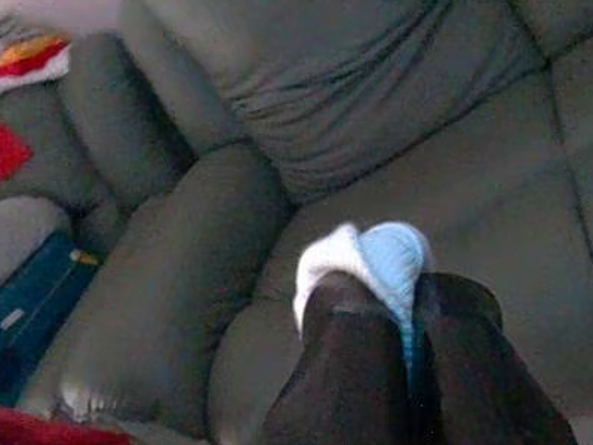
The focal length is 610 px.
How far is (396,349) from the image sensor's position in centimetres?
7.0

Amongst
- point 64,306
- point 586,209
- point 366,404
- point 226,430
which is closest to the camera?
point 366,404

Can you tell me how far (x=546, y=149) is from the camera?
2.173 feet

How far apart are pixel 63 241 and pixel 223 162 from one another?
357 mm

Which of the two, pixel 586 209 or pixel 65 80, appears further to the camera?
pixel 65 80

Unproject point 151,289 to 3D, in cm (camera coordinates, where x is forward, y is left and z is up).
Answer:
(89.8, 21.1, -10.0)

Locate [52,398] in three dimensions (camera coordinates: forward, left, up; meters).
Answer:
(0.899, 0.356, -0.259)

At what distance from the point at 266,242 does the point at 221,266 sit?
0.091 m

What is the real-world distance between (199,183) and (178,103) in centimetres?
19.7

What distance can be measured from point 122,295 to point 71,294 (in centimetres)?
27.5

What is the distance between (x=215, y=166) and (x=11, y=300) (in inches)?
16.31

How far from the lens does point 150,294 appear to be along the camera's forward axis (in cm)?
89.5

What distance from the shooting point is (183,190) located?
1.074 m

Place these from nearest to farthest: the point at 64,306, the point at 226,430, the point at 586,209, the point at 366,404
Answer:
1. the point at 366,404
2. the point at 586,209
3. the point at 226,430
4. the point at 64,306

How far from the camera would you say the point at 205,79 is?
1100 mm

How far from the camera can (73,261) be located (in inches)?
46.23

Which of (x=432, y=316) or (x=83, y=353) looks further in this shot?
(x=83, y=353)

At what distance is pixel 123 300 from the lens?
90.2 centimetres

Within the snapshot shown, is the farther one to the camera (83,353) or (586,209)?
(83,353)

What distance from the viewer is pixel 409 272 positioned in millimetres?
86

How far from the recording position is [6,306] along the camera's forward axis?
3.452 ft

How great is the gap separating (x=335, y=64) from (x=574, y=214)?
486 millimetres

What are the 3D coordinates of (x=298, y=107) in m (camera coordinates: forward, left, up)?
(0.980, -0.005, 0.183)
